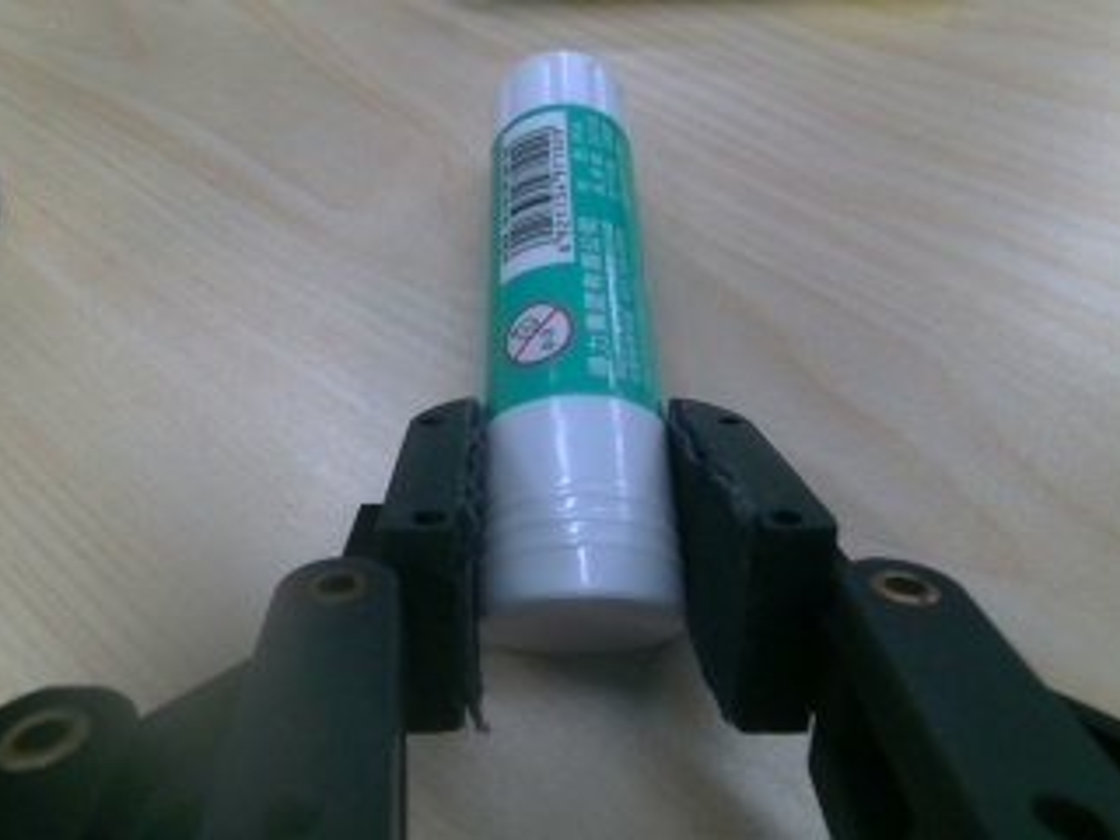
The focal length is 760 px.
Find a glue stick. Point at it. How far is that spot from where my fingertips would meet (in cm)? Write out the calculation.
Where the fingertips would meet: at (566, 463), depth ≈ 11.2 cm
Glue stick: at (582, 568), depth ≈ 8.2 cm
Ahead = object depth − fingertip depth = 8.2 − 11.2 = -3.0 cm
Right of the fingertips ≈ -0.1 cm
Down from the fingertips ≈ 1.0 cm
Straight-line distance = √(ahead² + right² + down²) = √((-3.0)² + (-0.1)² + 1.0²) = 3.2 cm
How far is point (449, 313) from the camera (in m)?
0.135
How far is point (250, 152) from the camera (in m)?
0.157
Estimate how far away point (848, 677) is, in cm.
6.8
